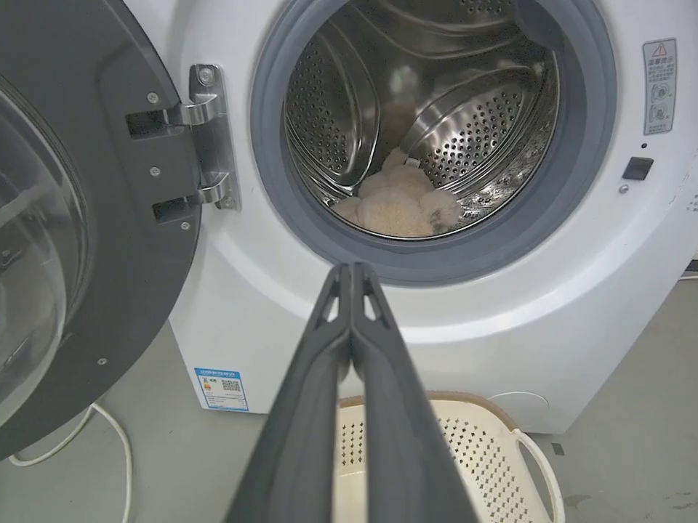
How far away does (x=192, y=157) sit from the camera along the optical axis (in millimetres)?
309

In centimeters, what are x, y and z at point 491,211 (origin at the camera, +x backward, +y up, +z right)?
(-45.3, 6.4, 18.3)

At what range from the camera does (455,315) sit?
456 mm

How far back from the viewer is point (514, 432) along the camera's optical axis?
17.89 inches

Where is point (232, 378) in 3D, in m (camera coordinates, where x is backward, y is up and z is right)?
(-0.543, -0.176, -0.177)

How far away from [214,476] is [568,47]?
27.39 inches

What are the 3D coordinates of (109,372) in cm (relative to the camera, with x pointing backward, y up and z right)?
(-35.4, -10.9, -23.7)

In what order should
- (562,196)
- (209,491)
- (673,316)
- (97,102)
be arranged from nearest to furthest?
1. (97,102)
2. (562,196)
3. (209,491)
4. (673,316)

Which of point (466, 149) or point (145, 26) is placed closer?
point (145, 26)

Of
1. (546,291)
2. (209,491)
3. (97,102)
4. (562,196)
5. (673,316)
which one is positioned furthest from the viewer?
(673,316)

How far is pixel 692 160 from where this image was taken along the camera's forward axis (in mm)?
300

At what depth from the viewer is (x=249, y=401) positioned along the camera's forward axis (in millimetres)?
579

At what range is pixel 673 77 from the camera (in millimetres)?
277

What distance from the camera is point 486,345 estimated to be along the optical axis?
45.7 cm

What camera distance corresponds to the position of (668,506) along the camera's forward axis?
0.513 metres

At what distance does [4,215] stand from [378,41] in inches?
23.47

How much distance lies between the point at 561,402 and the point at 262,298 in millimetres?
466

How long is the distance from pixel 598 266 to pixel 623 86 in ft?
0.623

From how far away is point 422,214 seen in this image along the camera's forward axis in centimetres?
51.3

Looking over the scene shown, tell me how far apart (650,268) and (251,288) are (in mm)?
453

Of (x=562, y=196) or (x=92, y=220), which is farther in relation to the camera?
(x=562, y=196)

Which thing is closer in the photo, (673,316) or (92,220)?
(92,220)

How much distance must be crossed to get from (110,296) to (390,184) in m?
0.432
